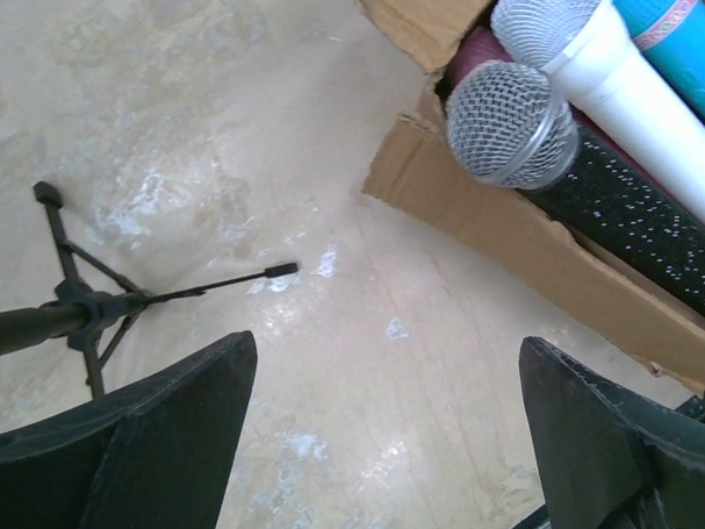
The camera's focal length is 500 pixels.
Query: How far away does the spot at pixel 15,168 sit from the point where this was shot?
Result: 38.0 centimeters from the camera.
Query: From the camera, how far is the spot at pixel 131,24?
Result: The spot at pixel 131,24 sits about 37.0 centimeters away.
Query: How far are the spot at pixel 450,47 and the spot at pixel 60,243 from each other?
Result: roughly 26.9 centimeters
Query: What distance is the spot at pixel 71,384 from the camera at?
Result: 38.7 centimeters.
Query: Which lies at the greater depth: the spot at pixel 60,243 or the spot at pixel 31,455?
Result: the spot at pixel 60,243
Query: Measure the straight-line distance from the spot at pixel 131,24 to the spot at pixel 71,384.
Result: Roughly 26.0 centimeters in a straight line.
